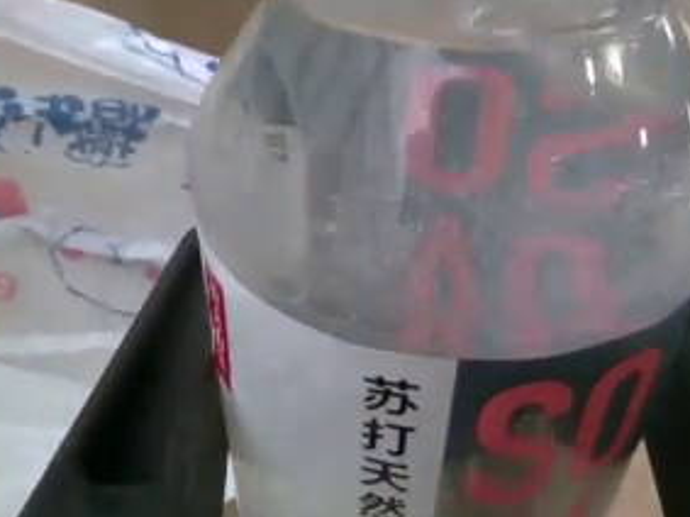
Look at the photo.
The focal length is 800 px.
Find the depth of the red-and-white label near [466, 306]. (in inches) around 2.9 in
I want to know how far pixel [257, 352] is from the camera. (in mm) around 86 mm
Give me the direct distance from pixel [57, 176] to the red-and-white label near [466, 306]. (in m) around 0.342 m
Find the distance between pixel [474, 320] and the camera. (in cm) around 7.5 cm
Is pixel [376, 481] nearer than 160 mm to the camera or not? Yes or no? yes
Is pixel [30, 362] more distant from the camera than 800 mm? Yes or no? no
